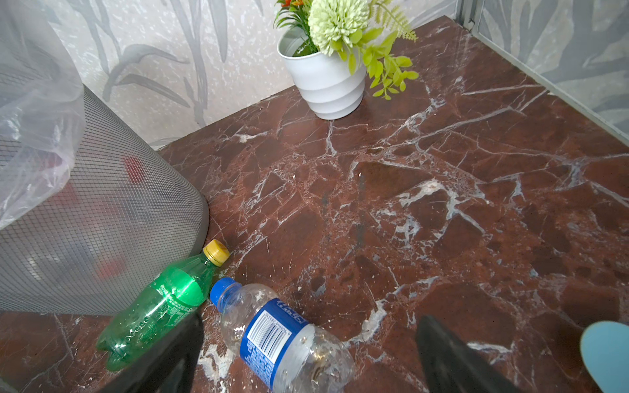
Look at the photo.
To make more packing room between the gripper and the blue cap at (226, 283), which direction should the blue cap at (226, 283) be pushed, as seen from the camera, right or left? Left.
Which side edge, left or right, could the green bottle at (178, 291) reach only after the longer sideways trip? Right.
